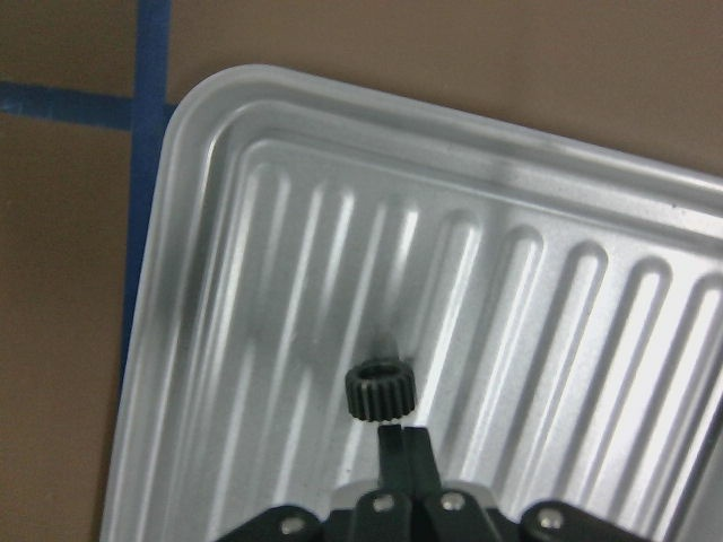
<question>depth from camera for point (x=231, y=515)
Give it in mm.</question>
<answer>182</answer>
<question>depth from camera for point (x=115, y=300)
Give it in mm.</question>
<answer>172</answer>
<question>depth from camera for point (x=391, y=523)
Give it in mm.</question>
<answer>107</answer>
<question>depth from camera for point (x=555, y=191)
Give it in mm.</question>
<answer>158</answer>
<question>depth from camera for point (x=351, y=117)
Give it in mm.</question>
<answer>155</answer>
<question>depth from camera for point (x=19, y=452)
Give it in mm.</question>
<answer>184</answer>
